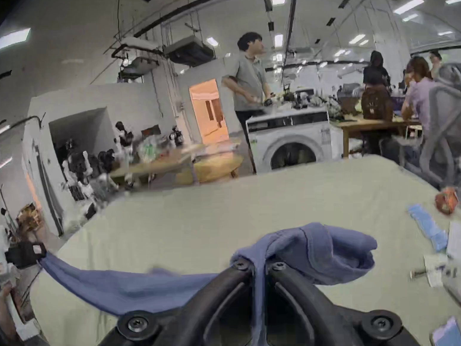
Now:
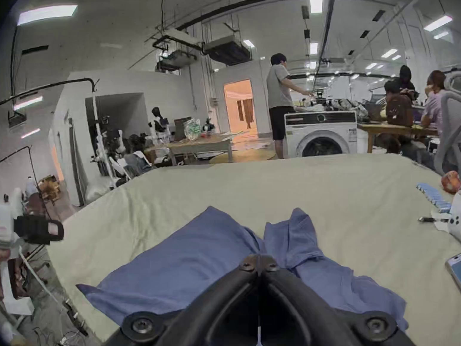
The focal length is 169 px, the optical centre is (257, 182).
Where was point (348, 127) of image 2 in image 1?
[320, 127]
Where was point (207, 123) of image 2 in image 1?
[174, 131]
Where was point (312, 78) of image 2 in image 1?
[279, 70]
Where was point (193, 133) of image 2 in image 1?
[148, 155]
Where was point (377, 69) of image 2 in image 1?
[345, 55]
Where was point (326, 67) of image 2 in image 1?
[293, 58]
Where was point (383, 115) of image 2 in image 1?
[358, 109]
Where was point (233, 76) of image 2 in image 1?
[197, 77]
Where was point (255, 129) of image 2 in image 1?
[226, 128]
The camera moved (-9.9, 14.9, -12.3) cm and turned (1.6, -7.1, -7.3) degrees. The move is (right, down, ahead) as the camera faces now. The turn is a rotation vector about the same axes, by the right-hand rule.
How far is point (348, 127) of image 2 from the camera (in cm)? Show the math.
Match in image 1: (320, 127)
Lens distortion: too large to triangulate
Depth: about 115.7 cm
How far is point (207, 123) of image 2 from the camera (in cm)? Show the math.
Match in image 1: (174, 131)
Lens distortion: too large to triangulate
Depth: about 377.8 cm
